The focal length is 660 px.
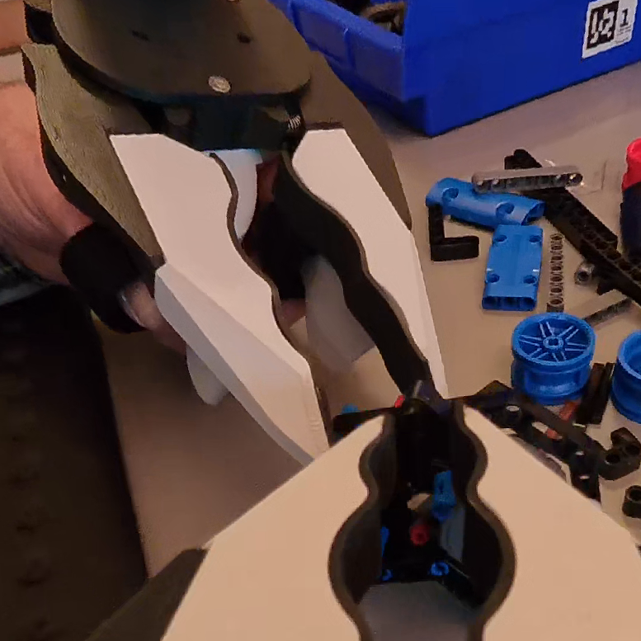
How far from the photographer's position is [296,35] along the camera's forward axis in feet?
0.786

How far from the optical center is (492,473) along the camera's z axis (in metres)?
0.105

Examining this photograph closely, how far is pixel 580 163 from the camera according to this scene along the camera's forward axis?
0.379 metres

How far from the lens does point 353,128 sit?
0.230 metres

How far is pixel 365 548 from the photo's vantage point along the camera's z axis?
9.7 cm

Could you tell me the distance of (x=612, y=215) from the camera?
13.16 inches
